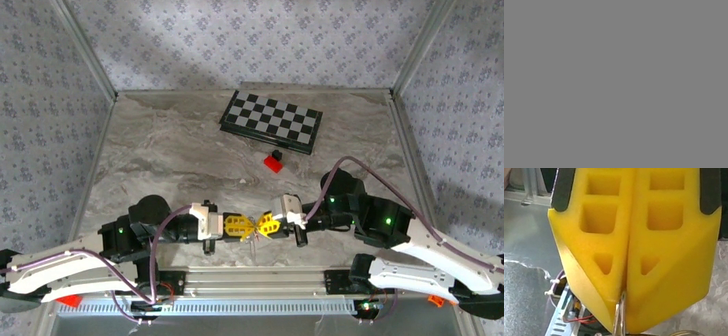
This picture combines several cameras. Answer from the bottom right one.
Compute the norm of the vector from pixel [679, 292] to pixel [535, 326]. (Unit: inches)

It's about 17.4 inches.

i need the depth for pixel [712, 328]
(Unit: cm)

About 50.2 centimeters.

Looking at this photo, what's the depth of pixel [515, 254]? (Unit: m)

0.608 meters.

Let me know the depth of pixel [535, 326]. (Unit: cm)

Its depth is about 48.8 centimeters.

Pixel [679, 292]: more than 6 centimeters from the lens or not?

yep

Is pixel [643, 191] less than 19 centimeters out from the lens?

yep

